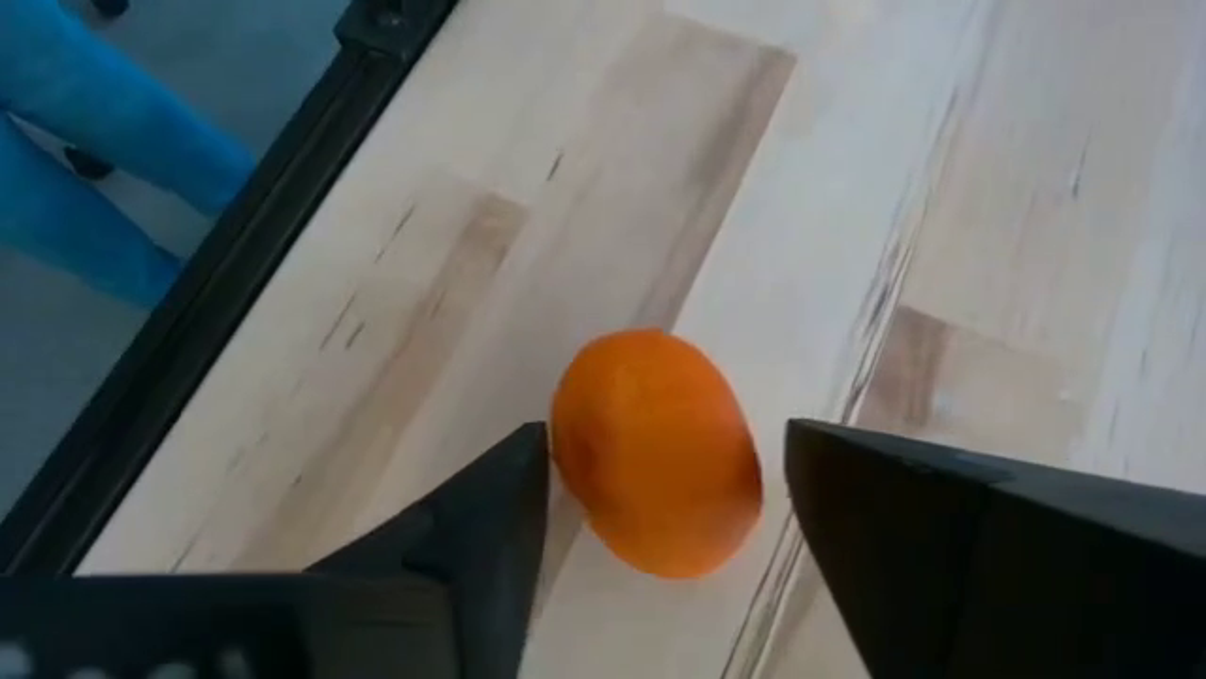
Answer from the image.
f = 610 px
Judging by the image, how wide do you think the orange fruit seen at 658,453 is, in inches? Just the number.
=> 1.3
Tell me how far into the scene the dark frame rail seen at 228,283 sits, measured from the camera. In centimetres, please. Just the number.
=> 14.7
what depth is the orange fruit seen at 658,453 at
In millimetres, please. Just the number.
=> 99
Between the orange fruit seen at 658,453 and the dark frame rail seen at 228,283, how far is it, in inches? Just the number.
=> 4.6
